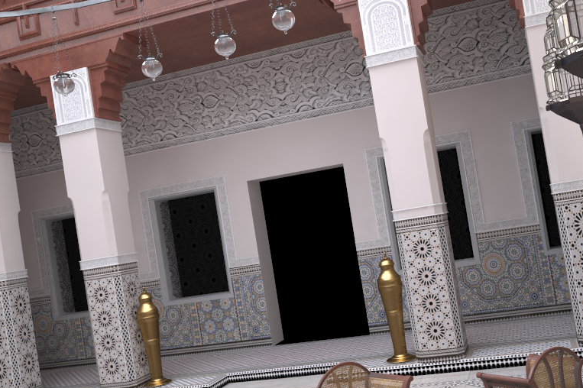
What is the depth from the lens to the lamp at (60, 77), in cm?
270.1
